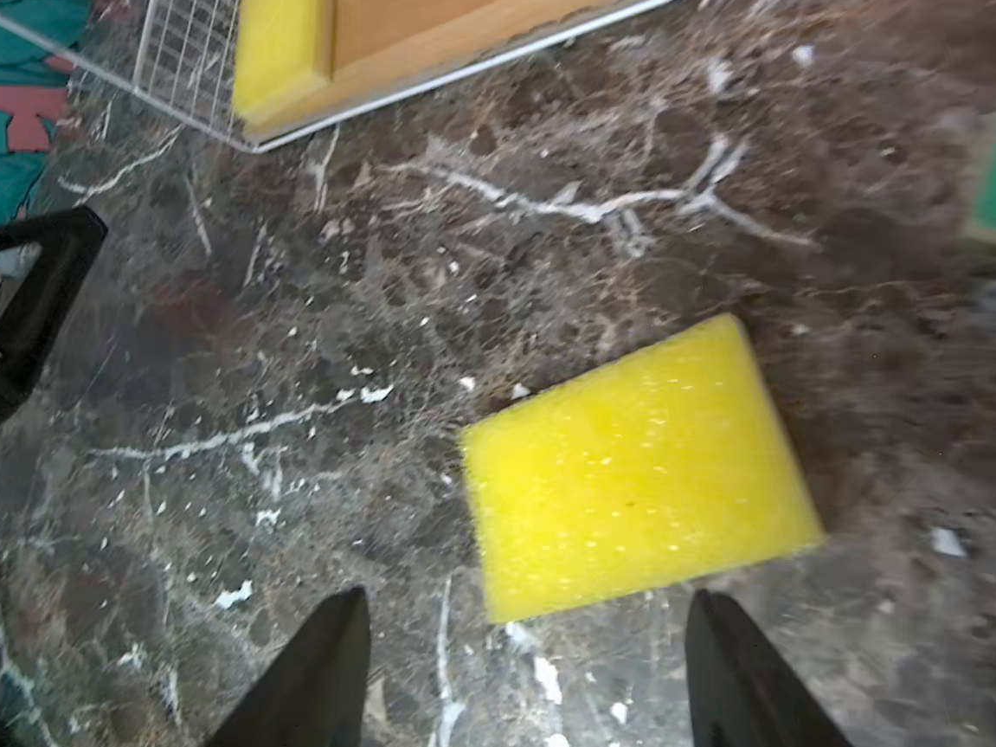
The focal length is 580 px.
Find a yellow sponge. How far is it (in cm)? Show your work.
Pixel: (635, 482)
Endpoints: (477, 527), (781, 425)
Size in pixels = √((781 - 477)² + (527 - 425)²) = 321 px
Actual size ≈ 11.3 cm
Depth = focal length · actual size / size in pixels = 580 · 11.3 / 321 = 20.4 cm
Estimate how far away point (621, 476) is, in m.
0.194
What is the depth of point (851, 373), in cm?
18.5
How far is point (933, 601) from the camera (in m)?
0.162
